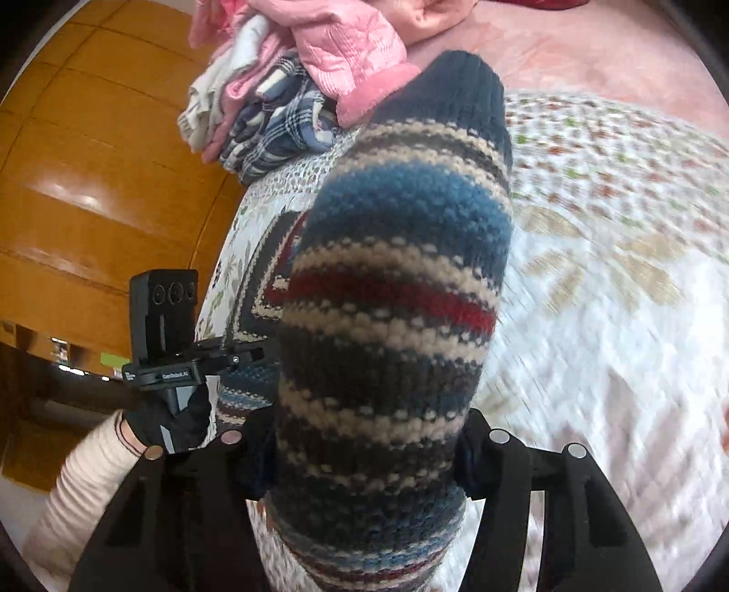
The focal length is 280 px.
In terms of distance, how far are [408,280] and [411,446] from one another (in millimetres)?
43

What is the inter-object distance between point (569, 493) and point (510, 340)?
0.450 ft

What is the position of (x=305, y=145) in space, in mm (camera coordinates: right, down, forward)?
(-100, -281, 410)

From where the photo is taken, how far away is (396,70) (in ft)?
0.945

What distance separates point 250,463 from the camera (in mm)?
71

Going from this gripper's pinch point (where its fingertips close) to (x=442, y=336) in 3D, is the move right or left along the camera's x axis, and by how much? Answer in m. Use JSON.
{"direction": "right", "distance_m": 0.018}

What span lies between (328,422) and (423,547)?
0.061 meters

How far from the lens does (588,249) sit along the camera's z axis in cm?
14.9

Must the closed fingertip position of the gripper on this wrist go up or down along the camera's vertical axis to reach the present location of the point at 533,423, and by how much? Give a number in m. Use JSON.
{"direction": "down", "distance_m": 0.036}

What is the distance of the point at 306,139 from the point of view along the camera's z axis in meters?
0.387

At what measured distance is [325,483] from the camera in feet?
0.224

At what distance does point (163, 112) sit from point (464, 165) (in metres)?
1.959

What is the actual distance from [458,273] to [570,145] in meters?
0.231

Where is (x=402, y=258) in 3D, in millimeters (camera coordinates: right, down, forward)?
(9, -13, 68)

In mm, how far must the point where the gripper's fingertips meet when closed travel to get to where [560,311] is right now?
140

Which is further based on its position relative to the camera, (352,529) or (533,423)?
(533,423)

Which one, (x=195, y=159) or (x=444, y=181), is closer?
(x=444, y=181)

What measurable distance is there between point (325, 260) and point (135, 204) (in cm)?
172.4

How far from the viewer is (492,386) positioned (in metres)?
0.171

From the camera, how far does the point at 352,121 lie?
1.187ft

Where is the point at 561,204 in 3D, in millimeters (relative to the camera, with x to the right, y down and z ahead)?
(154, -83, 168)

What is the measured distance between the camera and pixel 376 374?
0.067 meters

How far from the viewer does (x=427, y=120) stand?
72 millimetres

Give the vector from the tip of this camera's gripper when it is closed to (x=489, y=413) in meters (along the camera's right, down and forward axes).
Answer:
(0.082, 0.033, 0.035)

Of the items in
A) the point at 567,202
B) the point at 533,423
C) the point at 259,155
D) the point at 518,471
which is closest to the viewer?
the point at 518,471

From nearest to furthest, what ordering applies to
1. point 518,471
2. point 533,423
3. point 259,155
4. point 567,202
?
point 518,471, point 533,423, point 567,202, point 259,155

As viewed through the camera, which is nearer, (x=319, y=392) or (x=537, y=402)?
(x=319, y=392)
